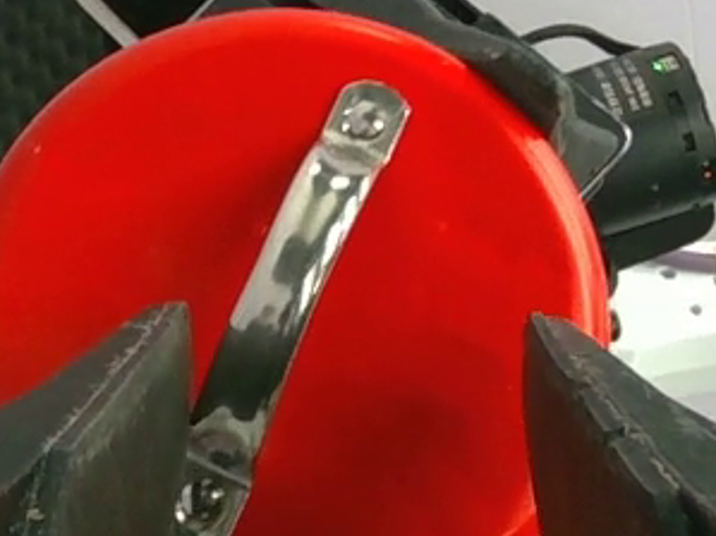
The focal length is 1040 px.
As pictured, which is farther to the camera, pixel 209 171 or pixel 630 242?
pixel 630 242

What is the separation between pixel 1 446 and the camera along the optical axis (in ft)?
0.309

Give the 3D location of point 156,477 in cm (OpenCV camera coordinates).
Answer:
(-2.3, 2.4, 12.1)

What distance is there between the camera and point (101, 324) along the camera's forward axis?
160 millimetres

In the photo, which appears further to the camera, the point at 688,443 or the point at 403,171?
the point at 403,171

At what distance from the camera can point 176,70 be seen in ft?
0.539

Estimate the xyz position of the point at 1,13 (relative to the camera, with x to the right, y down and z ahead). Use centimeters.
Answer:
(-20.0, -14.3, 57.4)

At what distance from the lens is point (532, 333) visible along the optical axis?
0.133 m

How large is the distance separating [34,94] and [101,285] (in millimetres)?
480

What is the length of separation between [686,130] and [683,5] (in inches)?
19.72

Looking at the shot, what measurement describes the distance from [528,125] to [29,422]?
0.315 feet

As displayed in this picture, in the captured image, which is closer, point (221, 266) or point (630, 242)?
point (221, 266)

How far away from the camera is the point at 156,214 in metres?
0.162

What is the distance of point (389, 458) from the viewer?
15.4cm

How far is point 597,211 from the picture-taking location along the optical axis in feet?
1.056

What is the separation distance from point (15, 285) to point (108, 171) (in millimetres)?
23

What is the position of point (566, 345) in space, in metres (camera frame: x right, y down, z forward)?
(0.025, 0.009, 0.124)

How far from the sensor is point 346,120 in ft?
0.509

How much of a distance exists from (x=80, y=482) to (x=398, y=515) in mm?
72

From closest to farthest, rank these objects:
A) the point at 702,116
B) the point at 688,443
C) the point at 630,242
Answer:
the point at 688,443, the point at 702,116, the point at 630,242

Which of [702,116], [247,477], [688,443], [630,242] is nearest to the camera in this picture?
[688,443]

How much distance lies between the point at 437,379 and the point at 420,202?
0.089ft

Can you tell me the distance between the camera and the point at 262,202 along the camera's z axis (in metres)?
0.162
